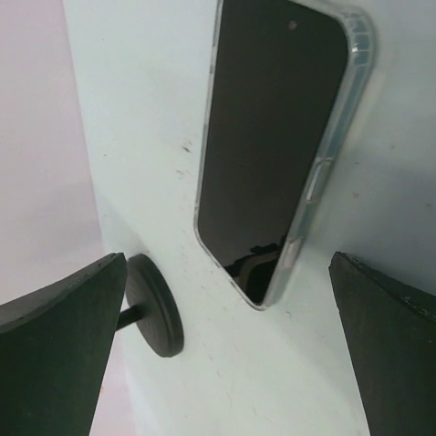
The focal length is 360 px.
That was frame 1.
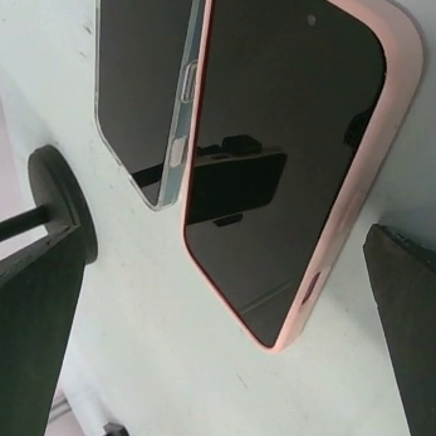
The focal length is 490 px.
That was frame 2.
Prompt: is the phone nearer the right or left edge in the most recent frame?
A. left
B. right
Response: B

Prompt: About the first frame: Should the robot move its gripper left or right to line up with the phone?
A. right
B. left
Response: A

